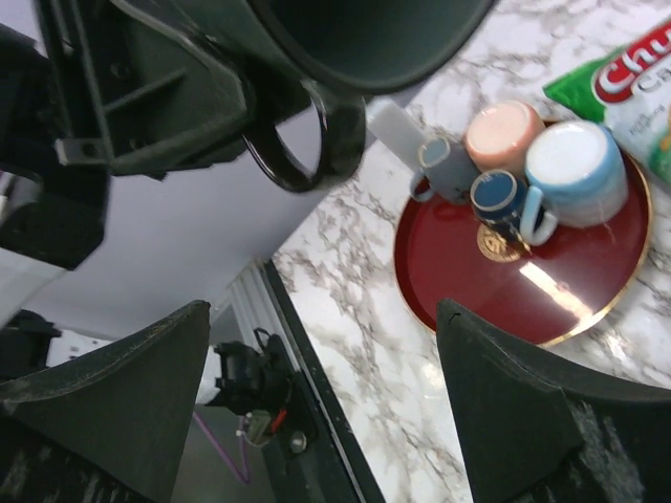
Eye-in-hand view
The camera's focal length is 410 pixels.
**Question:** From the tips of the fingers, how far forward along the approach axis is the dark blue mug seen at <497, 191>?
[A] 26.1 centimeters [B] 18.4 centimeters
**Answer:** [A] 26.1 centimeters

**Question:** From the tips of the fingers, how far forward along the approach axis is the red plate seen at <543, 293>?
[A] 36.7 centimeters [B] 17.8 centimeters
**Answer:** [B] 17.8 centimeters

**Question:** In the left-right direction, how far is the red plate seen at <543, 293> from the fingers?
[A] left by 23.7 centimeters [B] right by 23.7 centimeters
**Answer:** [B] right by 23.7 centimeters

**Question:** By how much, and which way, is the dark blue mug seen at <497, 191> off to the side of the gripper?
[A] right by 18.3 centimeters [B] left by 18.3 centimeters
**Answer:** [A] right by 18.3 centimeters

